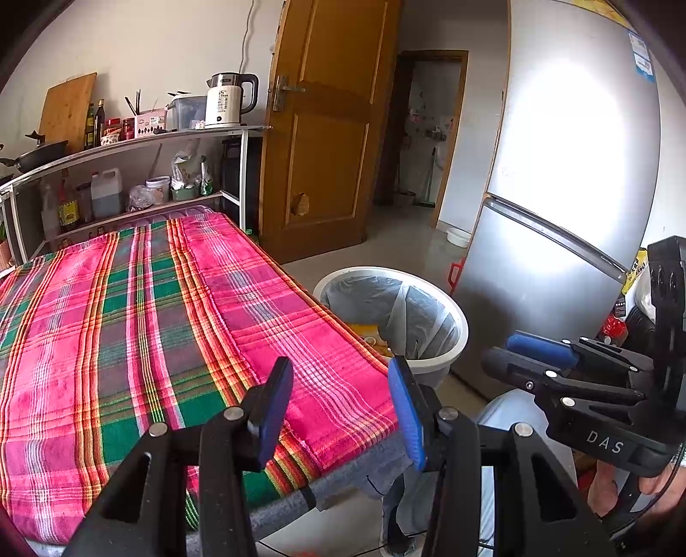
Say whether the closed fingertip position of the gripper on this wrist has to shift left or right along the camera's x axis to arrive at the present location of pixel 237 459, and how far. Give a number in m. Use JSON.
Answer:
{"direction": "left", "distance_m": 0.028}

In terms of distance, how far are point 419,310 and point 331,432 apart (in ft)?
1.173

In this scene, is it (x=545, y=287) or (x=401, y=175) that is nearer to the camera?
(x=545, y=287)

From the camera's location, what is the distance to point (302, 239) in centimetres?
143.4

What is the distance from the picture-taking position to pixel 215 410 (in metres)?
0.166

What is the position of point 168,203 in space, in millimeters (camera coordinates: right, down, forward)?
(-800, -430, 997)

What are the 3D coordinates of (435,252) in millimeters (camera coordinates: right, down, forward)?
(748, -328, 1941)

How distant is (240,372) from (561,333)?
2.468 feet

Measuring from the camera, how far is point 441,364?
11.75 inches

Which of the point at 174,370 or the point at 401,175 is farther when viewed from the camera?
the point at 401,175

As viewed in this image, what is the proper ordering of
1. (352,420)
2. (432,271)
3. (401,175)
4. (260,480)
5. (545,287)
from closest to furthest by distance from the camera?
(260,480)
(352,420)
(545,287)
(432,271)
(401,175)

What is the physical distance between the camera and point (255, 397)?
3.37 inches

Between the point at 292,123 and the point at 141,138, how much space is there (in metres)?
0.678

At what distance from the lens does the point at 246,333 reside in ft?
0.787

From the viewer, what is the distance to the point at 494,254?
650mm

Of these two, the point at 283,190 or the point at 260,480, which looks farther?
the point at 283,190

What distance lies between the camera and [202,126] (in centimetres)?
77.2

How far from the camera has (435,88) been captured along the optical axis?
93.92 inches

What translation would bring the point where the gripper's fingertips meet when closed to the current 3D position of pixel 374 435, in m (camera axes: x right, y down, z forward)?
(0.025, 0.064, 0.034)

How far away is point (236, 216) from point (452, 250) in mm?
1733

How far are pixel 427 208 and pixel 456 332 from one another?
3.284m

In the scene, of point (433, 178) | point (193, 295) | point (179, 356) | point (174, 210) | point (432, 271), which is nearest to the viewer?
point (179, 356)

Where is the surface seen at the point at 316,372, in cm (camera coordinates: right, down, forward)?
(-1.9, 6.6, 21.6)

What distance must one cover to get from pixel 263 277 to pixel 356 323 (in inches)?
8.91

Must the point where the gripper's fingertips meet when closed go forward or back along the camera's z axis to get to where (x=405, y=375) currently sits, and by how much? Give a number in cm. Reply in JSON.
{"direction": "back", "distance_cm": 3.0}

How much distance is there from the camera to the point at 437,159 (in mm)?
3283

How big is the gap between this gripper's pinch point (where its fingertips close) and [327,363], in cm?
9.9
